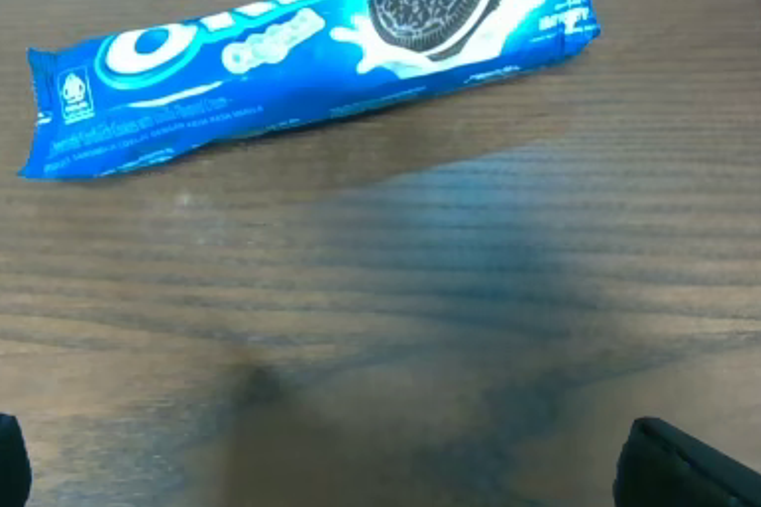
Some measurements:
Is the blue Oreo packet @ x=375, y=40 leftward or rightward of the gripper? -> Right
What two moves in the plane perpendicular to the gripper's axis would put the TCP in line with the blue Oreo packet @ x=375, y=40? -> 1.9 centimeters right, 3.6 centimeters up
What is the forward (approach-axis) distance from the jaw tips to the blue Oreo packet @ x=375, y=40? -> 12.7 centimeters
